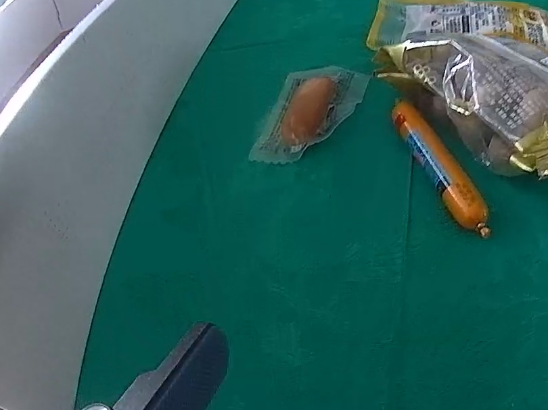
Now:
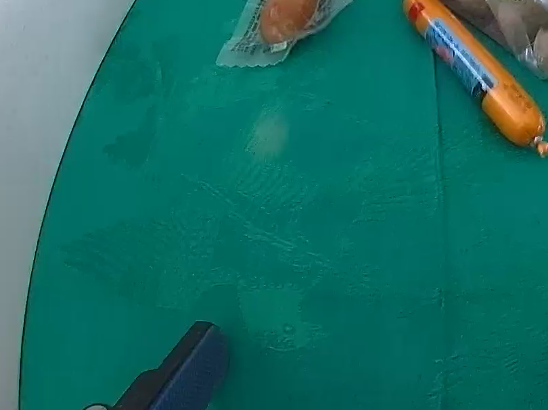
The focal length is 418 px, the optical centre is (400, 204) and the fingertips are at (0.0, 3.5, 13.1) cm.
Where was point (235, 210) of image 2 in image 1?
[258, 270]
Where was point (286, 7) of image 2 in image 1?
[301, 116]
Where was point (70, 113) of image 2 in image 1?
[133, 179]
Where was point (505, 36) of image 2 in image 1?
[465, 142]
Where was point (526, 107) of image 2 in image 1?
[472, 201]
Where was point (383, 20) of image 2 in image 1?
[377, 127]
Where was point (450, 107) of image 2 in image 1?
[420, 199]
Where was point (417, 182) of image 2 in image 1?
[389, 256]
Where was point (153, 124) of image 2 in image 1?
[200, 199]
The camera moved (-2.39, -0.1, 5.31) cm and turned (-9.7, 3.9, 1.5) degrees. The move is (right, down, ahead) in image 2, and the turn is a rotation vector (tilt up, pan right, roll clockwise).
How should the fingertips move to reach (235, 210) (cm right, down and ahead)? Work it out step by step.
Same point in image 1: (258, 270)
Lens distortion: small
Without the rotation = (258, 270) rotated by (9.7, -3.9, -1.5) degrees = (228, 204)
Shift in x = 228 - 235 = -7 px, too small to triangulate
Depth ≈ 13.2 cm
Right of the camera ≈ -5.6 cm
Down from the camera ≈ 0.2 cm
Offset = (right, down, depth) - fingertips = (-5.6, 0.2, 13.2) - (0.0, 3.5, 13.1) = (-5.6, -3.3, 0.1) cm
Between the fingers? no
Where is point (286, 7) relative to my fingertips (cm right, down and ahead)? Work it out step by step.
Same point in image 1: (301, 116)
Lens distortion: too large to triangulate
Depth ≈ 16.1 cm
Right of the camera ≈ -4.9 cm
Down from the camera ≈ -8.5 cm
Offset = (right, down, depth) - fingertips = (-4.9, -8.5, 16.1) - (0.0, 3.5, 13.1) = (-4.9, -12.0, 3.0) cm
Between the fingers? no
